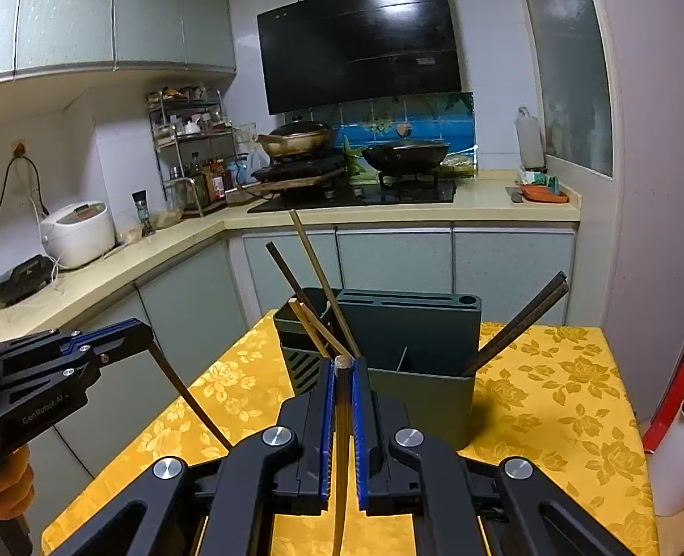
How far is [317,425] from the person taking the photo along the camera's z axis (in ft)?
0.26

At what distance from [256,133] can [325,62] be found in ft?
1.77

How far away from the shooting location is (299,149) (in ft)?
4.01

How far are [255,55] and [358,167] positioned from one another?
78.8cm

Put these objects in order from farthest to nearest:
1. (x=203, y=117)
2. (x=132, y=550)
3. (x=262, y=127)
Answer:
(x=262, y=127) → (x=203, y=117) → (x=132, y=550)

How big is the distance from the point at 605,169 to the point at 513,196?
377mm

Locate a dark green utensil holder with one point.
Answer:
(420,367)

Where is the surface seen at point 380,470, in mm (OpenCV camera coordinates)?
(8, 40, 65)

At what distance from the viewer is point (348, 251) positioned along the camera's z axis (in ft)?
3.64

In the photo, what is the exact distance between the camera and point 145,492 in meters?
0.05

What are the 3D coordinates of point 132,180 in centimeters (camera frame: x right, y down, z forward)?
(-85.6, -40.2, 120.6)

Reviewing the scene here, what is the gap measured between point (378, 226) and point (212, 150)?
991 mm

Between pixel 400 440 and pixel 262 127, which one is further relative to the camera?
pixel 262 127

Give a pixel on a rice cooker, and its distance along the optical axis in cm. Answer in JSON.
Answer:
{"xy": [77, 234], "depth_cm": 90.2}

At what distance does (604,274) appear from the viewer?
0.65 m

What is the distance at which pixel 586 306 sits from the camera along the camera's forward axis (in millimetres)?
763

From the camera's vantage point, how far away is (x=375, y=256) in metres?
1.08

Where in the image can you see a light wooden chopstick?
(339, 486)

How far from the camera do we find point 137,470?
0.35 m

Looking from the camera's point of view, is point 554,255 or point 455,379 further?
point 554,255
